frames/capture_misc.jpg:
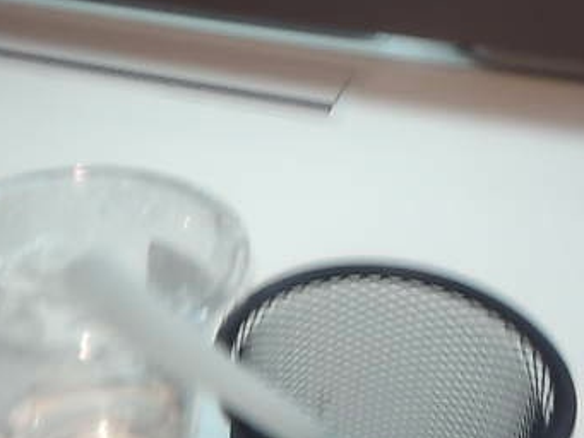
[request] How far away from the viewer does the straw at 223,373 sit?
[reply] ~7.3 inches
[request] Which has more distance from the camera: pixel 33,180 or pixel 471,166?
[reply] pixel 471,166
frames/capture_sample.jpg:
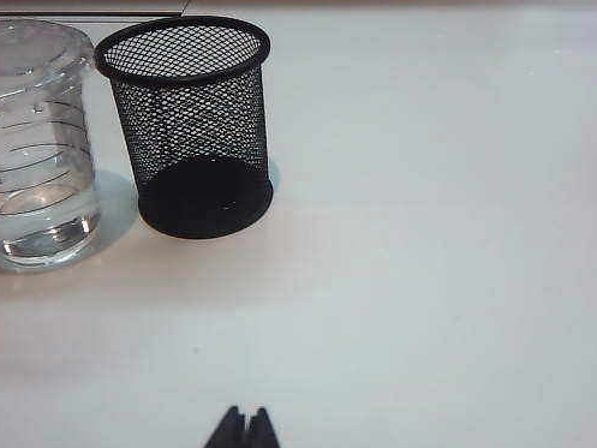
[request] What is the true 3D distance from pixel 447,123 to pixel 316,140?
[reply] ~4.1 inches
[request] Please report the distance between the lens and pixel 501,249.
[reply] ~12.0 inches
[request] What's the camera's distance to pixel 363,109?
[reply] ~17.1 inches
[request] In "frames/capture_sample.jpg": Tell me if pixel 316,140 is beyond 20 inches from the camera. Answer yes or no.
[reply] no
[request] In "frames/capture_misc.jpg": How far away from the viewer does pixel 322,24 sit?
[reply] ~27.5 inches
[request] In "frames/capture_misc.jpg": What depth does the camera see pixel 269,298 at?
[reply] ~8.4 inches
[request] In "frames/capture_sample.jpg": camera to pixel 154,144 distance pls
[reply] ~11.1 inches
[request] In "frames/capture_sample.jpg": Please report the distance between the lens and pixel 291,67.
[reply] ~19.7 inches
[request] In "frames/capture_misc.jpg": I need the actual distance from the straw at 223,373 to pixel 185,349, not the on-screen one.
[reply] ~0.5 inches
